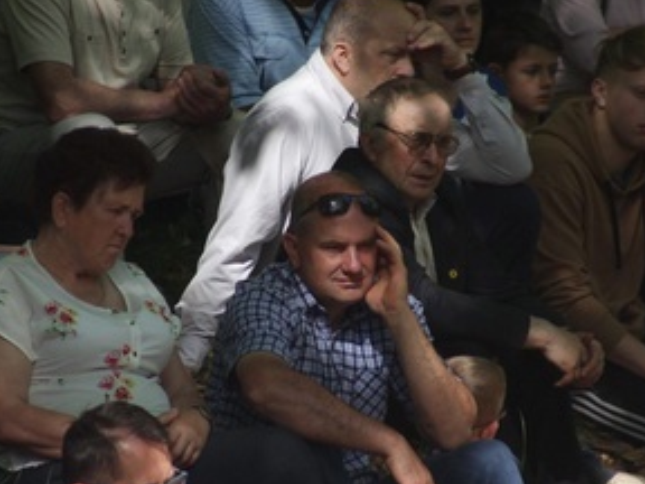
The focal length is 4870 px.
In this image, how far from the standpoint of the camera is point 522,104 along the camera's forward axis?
17530mm

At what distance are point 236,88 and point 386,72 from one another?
67.3 inches

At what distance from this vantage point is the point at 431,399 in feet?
46.2

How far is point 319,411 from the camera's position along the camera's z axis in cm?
1368

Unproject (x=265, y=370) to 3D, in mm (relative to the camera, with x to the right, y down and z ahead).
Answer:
(-161, 363, 13720)

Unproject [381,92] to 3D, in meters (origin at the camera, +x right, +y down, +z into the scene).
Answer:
(0.18, -0.46, 14.88)

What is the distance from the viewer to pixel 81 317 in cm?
1336

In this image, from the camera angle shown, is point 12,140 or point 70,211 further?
point 12,140

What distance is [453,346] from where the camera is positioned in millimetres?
15071

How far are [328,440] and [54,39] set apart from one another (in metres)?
3.02

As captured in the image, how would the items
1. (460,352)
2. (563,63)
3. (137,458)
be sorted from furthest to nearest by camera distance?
(563,63) > (460,352) > (137,458)

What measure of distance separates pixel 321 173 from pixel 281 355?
0.75 m

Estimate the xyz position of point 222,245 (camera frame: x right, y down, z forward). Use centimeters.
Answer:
(-31, 1, 1494)

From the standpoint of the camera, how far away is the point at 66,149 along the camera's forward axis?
13367 mm

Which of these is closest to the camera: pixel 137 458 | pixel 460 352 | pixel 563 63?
pixel 137 458

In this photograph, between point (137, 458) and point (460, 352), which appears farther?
point (460, 352)

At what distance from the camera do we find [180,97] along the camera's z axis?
16264 millimetres

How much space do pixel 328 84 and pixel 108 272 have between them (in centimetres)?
199

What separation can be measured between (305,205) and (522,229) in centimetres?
207

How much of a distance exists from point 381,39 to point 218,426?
185 cm

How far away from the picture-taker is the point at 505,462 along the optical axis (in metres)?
14.0

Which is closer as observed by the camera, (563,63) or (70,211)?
(70,211)

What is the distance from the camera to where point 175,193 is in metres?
17.2
